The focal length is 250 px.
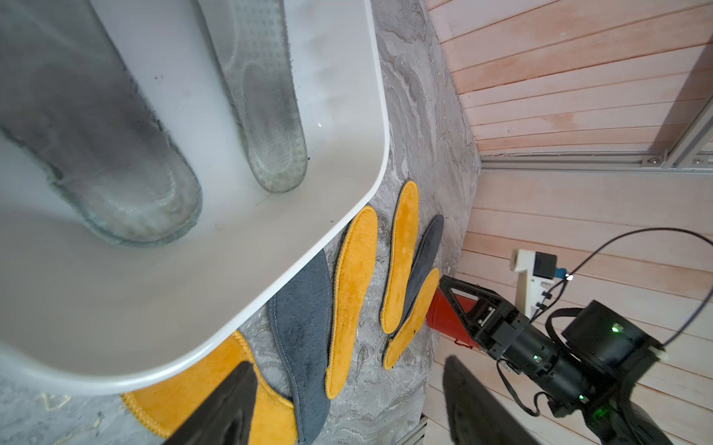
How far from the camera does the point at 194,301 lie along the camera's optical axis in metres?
0.148

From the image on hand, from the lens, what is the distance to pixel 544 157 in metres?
0.683

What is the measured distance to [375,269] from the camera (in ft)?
1.240

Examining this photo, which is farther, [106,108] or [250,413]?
[106,108]

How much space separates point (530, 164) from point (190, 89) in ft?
2.620

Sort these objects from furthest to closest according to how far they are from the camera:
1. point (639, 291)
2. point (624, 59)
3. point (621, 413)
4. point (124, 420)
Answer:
point (639, 291)
point (624, 59)
point (621, 413)
point (124, 420)

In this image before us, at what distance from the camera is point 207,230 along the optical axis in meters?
0.180

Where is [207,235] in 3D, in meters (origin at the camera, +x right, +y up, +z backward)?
(-0.108, -0.009, -0.180)

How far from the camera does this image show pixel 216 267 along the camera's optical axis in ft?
0.556

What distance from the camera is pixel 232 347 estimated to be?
0.207 metres

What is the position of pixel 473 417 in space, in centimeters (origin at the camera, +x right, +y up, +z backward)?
(3.4, -5.3, -7.2)

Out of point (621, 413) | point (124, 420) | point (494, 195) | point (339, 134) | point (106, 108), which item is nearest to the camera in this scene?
point (106, 108)

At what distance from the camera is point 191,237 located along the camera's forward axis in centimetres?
17.0

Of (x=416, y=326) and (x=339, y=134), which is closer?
(x=339, y=134)

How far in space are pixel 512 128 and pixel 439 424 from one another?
0.738m

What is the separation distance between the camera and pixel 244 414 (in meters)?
0.079

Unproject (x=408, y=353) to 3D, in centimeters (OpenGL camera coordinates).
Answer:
(10.5, -25.5, -51.6)

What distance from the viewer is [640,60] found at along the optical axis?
41.5 cm

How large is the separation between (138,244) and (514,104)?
0.679 m

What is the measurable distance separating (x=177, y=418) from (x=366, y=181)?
224 mm

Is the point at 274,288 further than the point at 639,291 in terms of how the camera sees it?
No

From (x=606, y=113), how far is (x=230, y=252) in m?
0.718

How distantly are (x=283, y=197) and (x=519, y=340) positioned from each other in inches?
12.79
